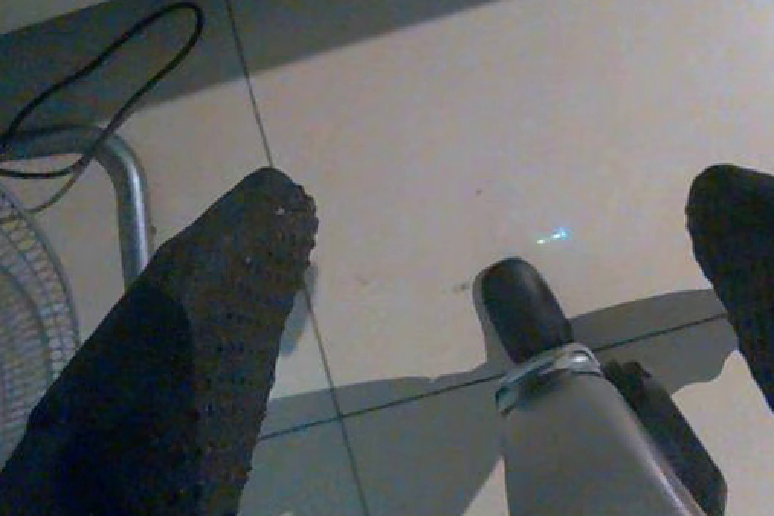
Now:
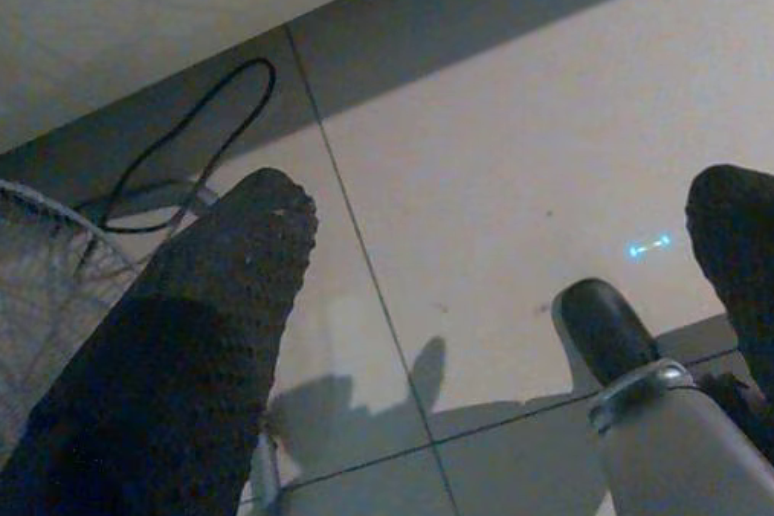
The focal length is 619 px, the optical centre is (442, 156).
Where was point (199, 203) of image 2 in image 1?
[106, 153]
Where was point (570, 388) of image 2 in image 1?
[481, 367]
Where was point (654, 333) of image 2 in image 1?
[568, 317]
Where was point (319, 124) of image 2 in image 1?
[246, 78]
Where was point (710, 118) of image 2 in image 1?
[642, 111]
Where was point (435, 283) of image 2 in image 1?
[356, 254]
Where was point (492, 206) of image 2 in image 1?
[421, 180]
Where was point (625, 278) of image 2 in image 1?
[544, 260]
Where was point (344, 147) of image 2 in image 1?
[271, 106]
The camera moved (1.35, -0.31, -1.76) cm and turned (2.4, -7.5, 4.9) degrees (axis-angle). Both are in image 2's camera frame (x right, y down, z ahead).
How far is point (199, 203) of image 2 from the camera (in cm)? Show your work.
Same point in image 1: (106, 153)
Lens distortion: small
With the camera's turn undone = (106, 153) rotated by (-2.4, 7.5, -4.9) degrees = (206, 202)
Shift in x = 206 - 199 = 7 px, too small to triangulate
Depth by eye: about 73.5 cm
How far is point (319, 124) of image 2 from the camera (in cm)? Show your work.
Same point in image 1: (246, 78)
Lens distortion: small
With the camera's turn undone = (246, 78) rotated by (-2.4, 7.5, -4.9) degrees = (328, 119)
Shift in x = 328 - 319 = 9 px, too small to triangulate
Depth by eye: about 72.5 cm
